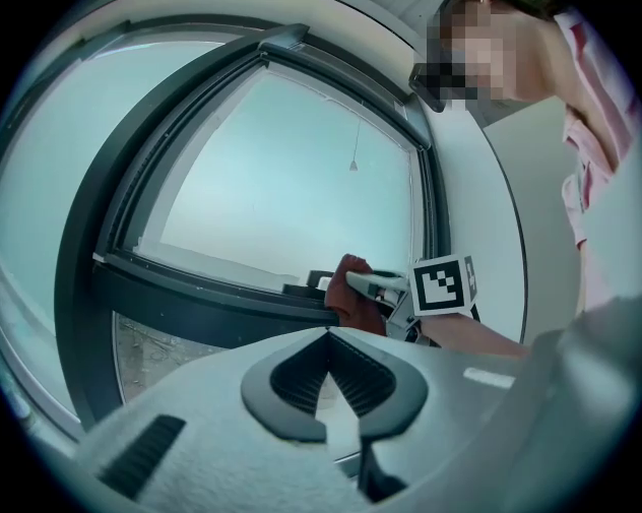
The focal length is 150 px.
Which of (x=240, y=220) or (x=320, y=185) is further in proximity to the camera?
(x=320, y=185)

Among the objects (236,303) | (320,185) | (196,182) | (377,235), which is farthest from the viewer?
(377,235)

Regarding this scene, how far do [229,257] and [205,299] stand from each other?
11.1cm

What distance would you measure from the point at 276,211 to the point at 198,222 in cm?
17.0

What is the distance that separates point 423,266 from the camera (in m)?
0.160

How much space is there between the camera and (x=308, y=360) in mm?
82

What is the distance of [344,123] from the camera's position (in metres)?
0.460

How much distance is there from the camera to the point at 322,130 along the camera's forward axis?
1.358ft

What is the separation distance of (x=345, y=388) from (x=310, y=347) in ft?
0.141

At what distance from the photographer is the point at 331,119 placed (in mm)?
437

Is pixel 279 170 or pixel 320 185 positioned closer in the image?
pixel 279 170

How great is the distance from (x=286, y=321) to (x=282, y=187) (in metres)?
0.298

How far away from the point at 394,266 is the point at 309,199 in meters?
0.346

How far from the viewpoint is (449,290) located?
0.139 meters

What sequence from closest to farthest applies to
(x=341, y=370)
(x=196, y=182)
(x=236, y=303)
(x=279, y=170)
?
(x=341, y=370) → (x=236, y=303) → (x=196, y=182) → (x=279, y=170)

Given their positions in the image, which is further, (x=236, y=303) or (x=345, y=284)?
(x=345, y=284)

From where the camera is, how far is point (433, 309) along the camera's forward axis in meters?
0.148

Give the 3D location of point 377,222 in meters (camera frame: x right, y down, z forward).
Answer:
(0.179, -0.107, 0.465)

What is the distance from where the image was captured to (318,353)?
91 mm

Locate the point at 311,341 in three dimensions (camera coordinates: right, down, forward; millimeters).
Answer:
(-6, 53, 87)

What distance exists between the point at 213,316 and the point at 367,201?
0.483 metres

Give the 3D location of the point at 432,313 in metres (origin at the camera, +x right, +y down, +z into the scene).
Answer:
(0.128, 0.066, 0.148)

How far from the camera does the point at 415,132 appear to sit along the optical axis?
0.505 metres
